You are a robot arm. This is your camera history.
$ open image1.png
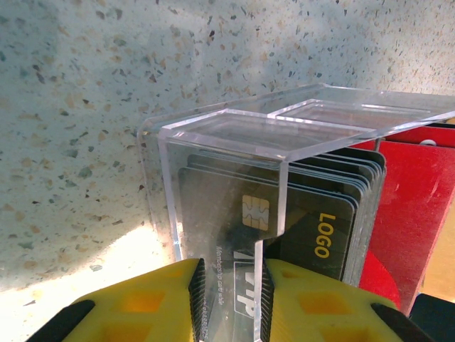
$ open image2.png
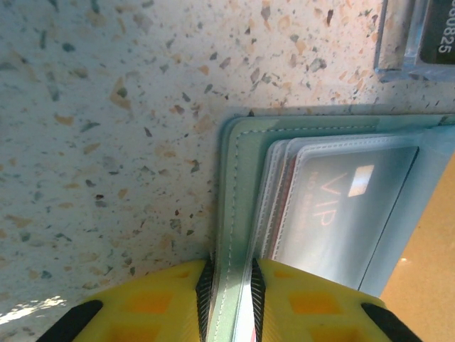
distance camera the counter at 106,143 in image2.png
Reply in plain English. Somewhere near 6.0cm.
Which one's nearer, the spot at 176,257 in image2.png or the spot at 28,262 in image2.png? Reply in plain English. The closer one is the spot at 28,262 in image2.png.
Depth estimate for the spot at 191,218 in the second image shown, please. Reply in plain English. Around 8.0cm.
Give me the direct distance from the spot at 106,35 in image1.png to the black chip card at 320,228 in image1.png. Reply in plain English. Around 7.7cm, point to point.
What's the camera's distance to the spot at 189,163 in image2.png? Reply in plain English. I'd say 7.2cm.
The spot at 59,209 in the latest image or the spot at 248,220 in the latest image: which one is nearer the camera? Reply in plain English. the spot at 59,209 in the latest image
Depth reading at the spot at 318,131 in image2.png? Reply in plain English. Close to 8.7cm.
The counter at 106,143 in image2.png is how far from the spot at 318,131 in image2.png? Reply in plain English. It comes to 6.1cm.
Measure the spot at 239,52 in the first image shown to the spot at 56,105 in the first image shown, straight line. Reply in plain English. 6.3cm or so.
